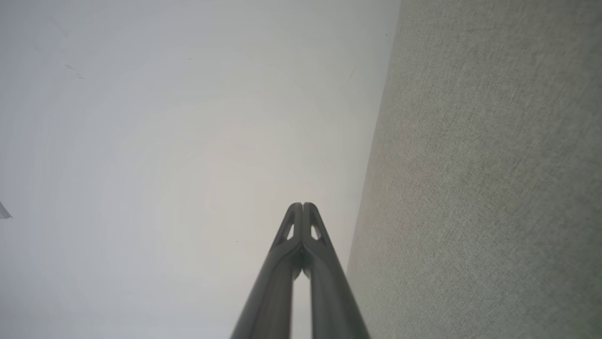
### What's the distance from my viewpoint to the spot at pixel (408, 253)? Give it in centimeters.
about 25.0 cm

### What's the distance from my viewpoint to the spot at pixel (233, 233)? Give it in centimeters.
about 60.2 cm

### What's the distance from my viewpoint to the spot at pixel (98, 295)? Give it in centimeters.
about 66.2 cm

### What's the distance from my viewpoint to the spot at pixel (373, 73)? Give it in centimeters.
about 48.6 cm

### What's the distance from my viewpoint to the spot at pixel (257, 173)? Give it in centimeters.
about 55.3 cm

